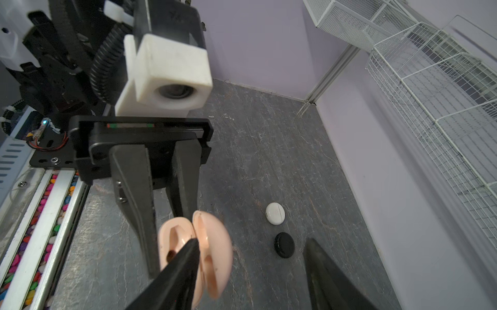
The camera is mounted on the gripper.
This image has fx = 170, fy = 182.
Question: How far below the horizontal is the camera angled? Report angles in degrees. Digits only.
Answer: 51

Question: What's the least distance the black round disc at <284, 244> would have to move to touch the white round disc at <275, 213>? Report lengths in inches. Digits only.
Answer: 0.8

